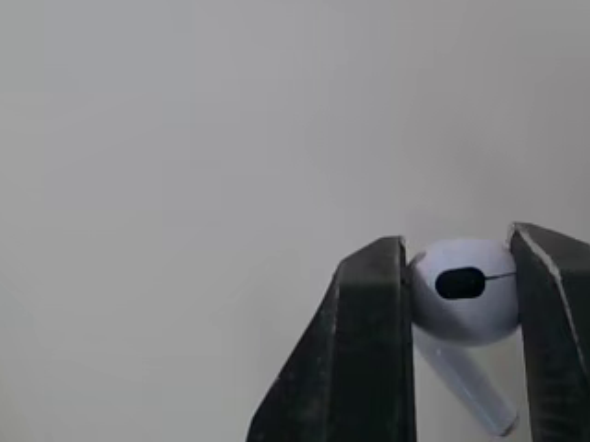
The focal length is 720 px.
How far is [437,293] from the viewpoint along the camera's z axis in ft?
0.300

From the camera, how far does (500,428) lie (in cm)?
10.4

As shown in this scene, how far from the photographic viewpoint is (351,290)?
0.261 ft

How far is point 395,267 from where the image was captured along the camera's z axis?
0.083m

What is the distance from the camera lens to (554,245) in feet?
0.281

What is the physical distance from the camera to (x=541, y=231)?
93mm

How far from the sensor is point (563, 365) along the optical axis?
2.78 inches
